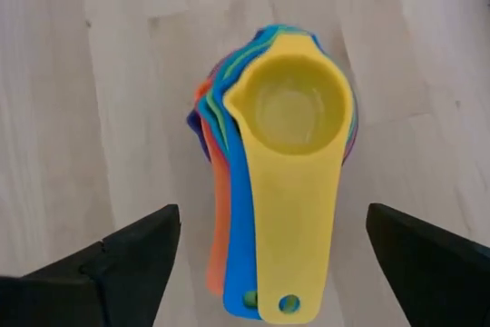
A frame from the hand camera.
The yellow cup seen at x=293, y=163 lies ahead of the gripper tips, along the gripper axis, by 24 mm.
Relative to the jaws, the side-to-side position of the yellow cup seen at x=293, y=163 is 11 mm to the right.
